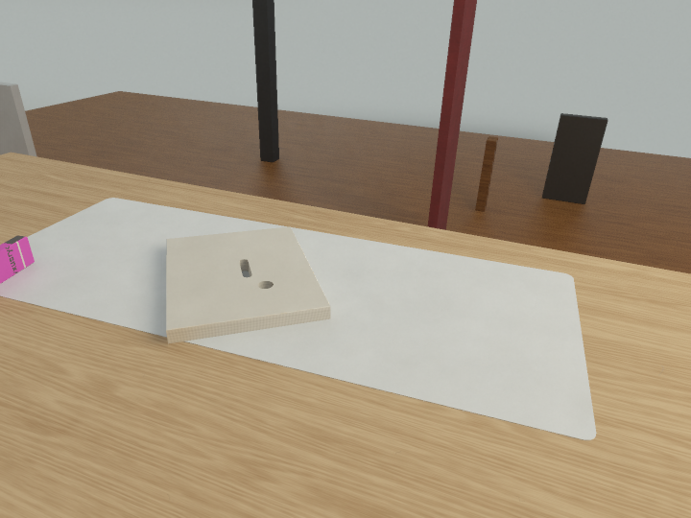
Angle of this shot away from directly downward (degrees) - 62 deg
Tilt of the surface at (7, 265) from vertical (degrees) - 0 deg
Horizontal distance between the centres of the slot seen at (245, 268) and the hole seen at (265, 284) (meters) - 0.04 meters
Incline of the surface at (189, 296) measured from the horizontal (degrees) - 0 deg
